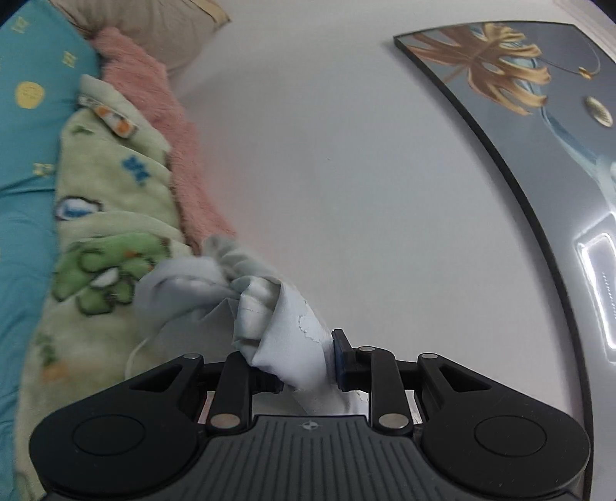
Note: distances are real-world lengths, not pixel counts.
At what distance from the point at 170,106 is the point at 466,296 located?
0.713 metres

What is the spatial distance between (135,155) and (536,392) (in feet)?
2.763

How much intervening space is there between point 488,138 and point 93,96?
812mm

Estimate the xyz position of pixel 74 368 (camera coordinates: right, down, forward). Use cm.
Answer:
(-25.7, 10.8, 21.9)

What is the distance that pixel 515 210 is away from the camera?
1.559 ft

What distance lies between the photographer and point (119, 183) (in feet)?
1.246

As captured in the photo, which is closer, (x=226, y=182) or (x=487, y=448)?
(x=487, y=448)

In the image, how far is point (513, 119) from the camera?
48.8cm

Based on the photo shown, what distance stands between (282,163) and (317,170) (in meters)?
0.099

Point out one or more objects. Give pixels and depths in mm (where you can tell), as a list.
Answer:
- green cartoon blanket (103,215): 336 mm
- pink fleece (185,155): 512 mm
- pale blue-grey garment (269,315)
- beige pillow (153,23)
- blue sheet (27,127)

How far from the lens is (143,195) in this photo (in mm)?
415

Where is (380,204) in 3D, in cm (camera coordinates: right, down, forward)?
(14.5, -13.5, 57.3)

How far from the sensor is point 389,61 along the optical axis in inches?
26.29

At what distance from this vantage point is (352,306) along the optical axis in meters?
0.539

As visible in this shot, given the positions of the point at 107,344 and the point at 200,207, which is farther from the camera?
the point at 200,207

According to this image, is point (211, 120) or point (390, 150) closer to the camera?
point (390, 150)

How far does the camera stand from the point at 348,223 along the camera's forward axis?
23.03 inches

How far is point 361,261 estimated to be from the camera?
557mm
